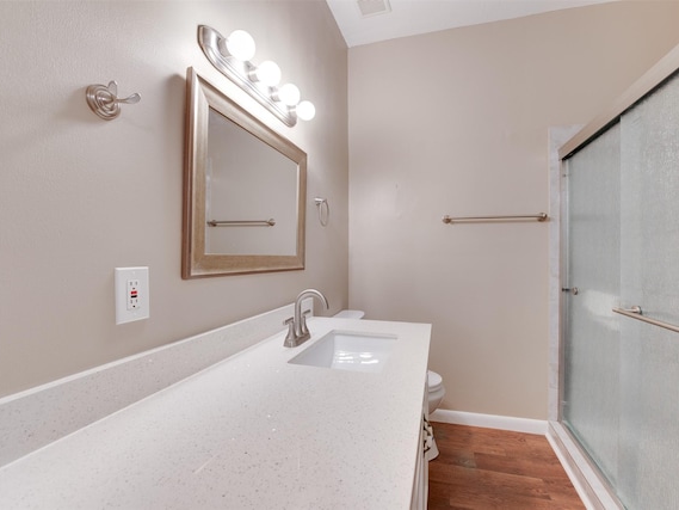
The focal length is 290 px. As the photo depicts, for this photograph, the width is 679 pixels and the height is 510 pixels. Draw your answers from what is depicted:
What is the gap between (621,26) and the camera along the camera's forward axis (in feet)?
5.10

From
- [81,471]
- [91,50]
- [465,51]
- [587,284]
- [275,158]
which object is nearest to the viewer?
[81,471]

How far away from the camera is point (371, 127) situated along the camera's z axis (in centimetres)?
200

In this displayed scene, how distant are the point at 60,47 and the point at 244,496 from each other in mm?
785

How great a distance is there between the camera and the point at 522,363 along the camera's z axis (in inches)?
66.3

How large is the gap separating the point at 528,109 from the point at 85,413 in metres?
2.30

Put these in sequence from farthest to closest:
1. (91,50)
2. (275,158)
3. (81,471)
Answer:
(275,158)
(91,50)
(81,471)

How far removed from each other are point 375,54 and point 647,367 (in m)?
2.25

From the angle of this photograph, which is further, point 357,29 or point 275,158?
point 357,29

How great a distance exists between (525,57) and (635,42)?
567 millimetres

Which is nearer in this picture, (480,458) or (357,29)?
(480,458)

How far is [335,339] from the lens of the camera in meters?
1.20

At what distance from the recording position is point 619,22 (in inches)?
61.3

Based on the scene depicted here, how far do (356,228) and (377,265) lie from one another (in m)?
0.30

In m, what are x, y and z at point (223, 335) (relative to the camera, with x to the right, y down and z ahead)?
(-0.34, 0.24, 0.88)

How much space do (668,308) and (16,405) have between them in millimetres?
1631

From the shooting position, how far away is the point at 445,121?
6.00ft

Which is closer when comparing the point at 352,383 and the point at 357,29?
the point at 352,383

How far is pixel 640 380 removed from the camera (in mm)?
1006

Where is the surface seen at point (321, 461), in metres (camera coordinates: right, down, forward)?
(-0.03, 0.32, 0.44)

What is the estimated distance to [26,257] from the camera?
1.62ft

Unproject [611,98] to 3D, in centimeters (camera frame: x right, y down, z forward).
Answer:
(157, -90, 156)

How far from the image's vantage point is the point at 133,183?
0.66 meters
